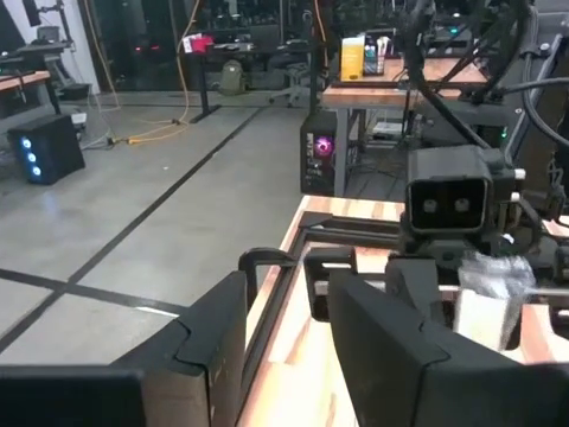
Prompt: What's the length of the vector from the surface at (167, 319) to the surface at (280, 87)? Give it in metres. Number only.
Response: 4.07

Prompt: Tell me how far it is between the surface at (528, 280) and the surface at (215, 290). Give it in metres. Number only.
Response: 0.19

Prompt: Which sits further from the lens, the surface at (167, 319) or the surface at (197, 81)?
Response: surface at (197, 81)

Prompt: From where this photo was taken, how far away is the surface at (528, 280)? Give it in metres. Number only.
Response: 0.22

Prompt: Does the surface at (215, 290) or the surface at (203, 273) sit farther from the camera?
Response: surface at (203, 273)

Prompt: Tell me the distance from the viewpoint to the surface at (204, 352). Give it in metres. Number only.
Response: 0.06

Prompt: Any idea how far the surface at (204, 352) is from the surface at (203, 273)? Give it in metres. Number only.
Response: 2.11

